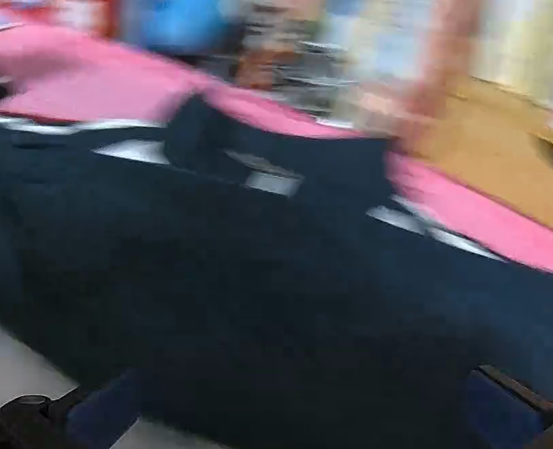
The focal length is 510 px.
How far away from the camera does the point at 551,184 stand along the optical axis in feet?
1.259

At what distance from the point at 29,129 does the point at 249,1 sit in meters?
0.273

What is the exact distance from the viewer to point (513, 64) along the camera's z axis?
0.428m

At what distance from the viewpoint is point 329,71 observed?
49.0cm

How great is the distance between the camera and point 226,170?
321 millimetres

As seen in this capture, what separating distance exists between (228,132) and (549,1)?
1.041 feet

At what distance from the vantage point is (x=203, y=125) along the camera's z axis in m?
0.359

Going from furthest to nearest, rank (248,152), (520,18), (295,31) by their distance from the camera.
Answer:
(295,31), (520,18), (248,152)

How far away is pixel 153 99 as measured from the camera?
15.73 inches

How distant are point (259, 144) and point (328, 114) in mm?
158

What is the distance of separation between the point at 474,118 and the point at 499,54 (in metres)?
0.085

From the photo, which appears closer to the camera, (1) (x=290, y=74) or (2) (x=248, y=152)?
(2) (x=248, y=152)

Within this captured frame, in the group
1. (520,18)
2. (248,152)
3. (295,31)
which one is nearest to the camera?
(248,152)

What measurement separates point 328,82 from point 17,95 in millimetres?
291

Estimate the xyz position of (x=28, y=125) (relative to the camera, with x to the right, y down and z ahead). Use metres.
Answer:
(-0.174, -0.070, 0.323)

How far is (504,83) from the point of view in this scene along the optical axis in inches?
16.39

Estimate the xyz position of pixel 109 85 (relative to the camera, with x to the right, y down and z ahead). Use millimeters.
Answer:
(-141, -117, 403)

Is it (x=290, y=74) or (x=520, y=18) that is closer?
(x=520, y=18)

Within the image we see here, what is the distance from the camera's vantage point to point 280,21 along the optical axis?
0.491 meters

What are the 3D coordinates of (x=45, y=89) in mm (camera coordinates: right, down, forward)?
(-190, -112, 380)

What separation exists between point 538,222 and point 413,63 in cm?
18.2

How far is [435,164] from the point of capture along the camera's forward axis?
1.395 ft
